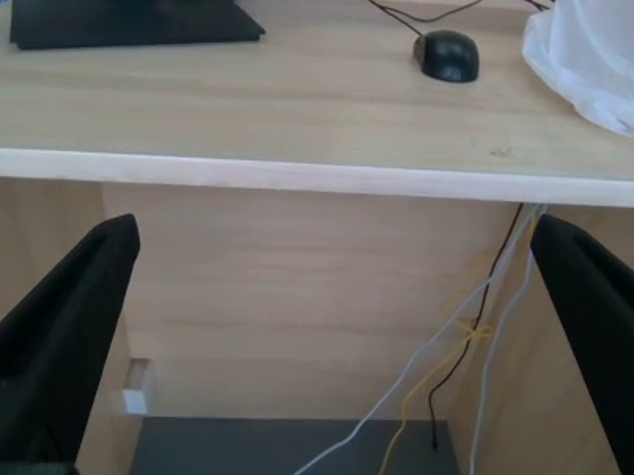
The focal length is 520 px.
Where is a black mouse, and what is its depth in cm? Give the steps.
Pixel: (447, 55)
Opposite edges: (416, 56), (479, 56)
Apparent size = 479 - 416 = 63 px
Real size ≈ 5.5 cm
Distance from the camera = focal length * real size / apparent size = 520 * 5.5 / 63 = 45.4 cm
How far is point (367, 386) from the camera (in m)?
1.187
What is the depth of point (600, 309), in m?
0.104
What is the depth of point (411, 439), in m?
1.208
